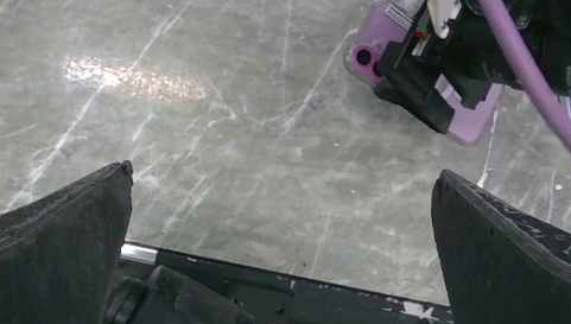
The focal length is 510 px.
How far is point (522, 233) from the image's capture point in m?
0.095

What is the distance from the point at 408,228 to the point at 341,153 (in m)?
0.093

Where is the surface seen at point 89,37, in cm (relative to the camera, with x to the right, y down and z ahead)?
(-15.7, -10.1, 40.8)

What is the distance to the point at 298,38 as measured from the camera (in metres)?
0.443

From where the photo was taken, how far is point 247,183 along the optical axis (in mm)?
438

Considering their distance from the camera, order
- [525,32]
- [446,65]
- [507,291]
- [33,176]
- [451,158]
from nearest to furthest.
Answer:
[507,291] < [525,32] < [446,65] < [33,176] < [451,158]

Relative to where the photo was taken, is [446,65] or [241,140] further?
[241,140]

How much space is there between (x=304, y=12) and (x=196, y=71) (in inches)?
4.28

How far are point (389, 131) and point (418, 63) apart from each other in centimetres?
12.7

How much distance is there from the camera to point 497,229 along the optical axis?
9.9 cm

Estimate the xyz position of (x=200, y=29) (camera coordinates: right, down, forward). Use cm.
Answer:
(-7.2, -11.2, 42.5)

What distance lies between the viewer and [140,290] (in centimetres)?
30.2

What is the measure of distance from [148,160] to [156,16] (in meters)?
0.119

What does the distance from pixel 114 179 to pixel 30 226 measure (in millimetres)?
38

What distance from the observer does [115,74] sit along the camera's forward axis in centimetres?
41.3

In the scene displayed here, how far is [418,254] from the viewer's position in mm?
471

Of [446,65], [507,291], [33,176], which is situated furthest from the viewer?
[33,176]

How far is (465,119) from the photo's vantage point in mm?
457

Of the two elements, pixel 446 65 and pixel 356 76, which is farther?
pixel 356 76

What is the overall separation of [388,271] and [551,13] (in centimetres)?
27.3

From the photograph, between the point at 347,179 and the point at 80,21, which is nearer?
the point at 80,21

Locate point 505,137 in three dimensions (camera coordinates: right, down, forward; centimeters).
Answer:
(21.3, -2.5, 48.7)

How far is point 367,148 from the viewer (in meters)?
0.458
